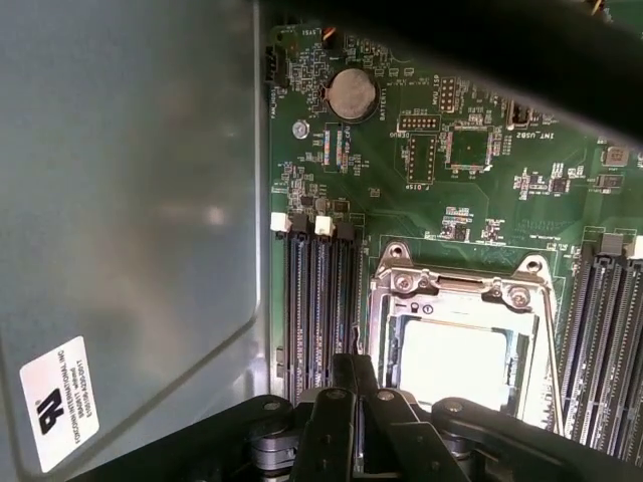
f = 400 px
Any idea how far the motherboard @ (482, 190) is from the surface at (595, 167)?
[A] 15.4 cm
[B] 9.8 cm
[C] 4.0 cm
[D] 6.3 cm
C
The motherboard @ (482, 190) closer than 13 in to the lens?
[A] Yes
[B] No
A
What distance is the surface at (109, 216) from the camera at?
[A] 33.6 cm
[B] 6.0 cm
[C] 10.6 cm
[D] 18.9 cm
C
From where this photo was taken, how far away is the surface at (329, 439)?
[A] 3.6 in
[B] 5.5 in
A
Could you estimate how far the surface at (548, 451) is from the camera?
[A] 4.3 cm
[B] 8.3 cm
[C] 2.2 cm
B
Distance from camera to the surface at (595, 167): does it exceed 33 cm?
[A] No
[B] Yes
A
